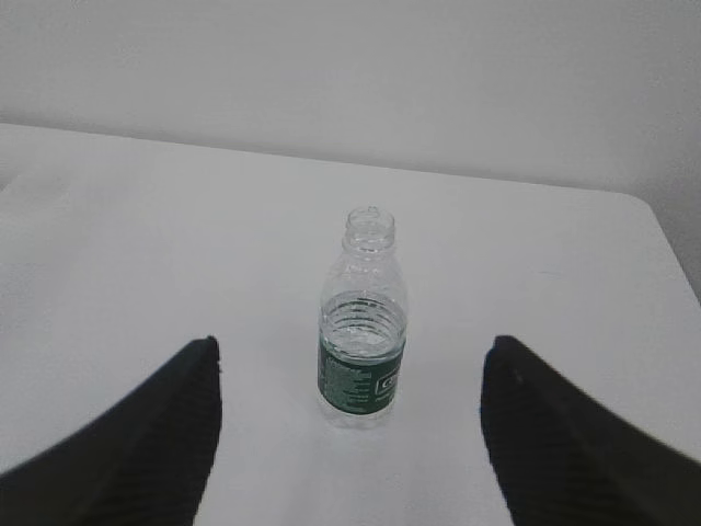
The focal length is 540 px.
What distance is the bottle located at (364,335) from the camera at?
1) 16.3 centimeters
2) 3.4 centimeters
3) 35.8 centimeters
4) 7.4 centimeters
Answer: 3) 35.8 centimeters
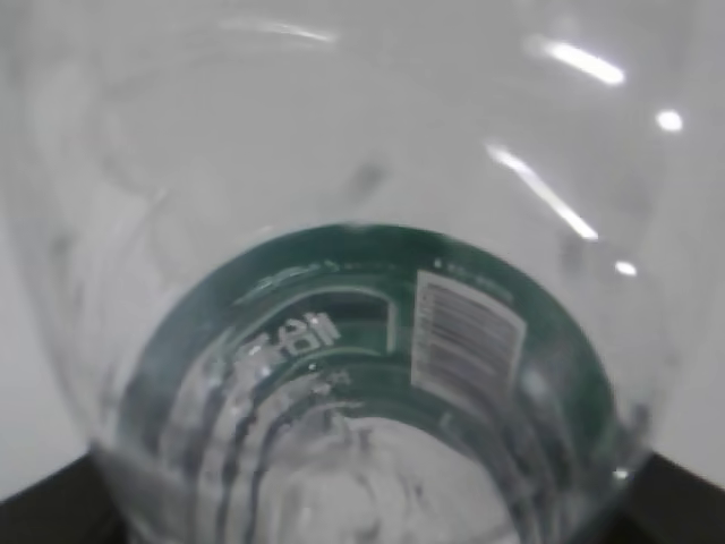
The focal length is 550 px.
What distance is point (43,453) from the camera at?
1) 9.6 centimeters
2) 17.4 centimeters
3) 56.9 centimeters
4) 31.5 centimeters
Answer: 4) 31.5 centimeters
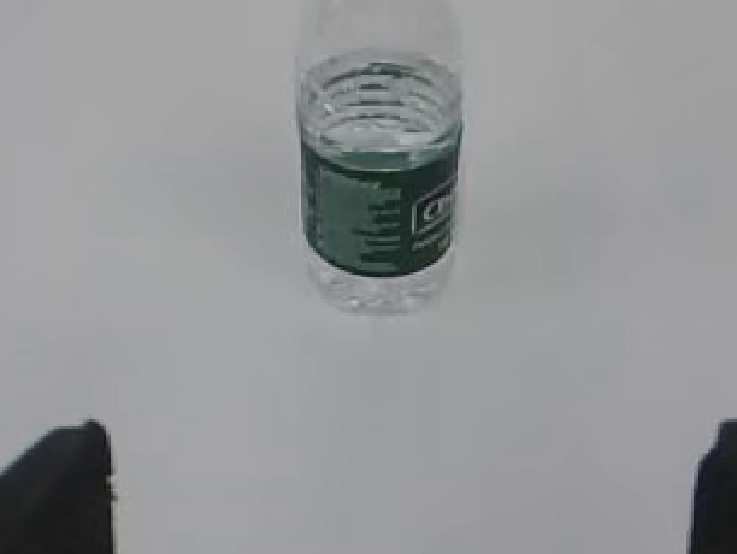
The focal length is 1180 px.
What distance is point (273,311) from the camera at?
1) 48.8 centimeters
2) 22.3 centimeters
Answer: 1) 48.8 centimeters
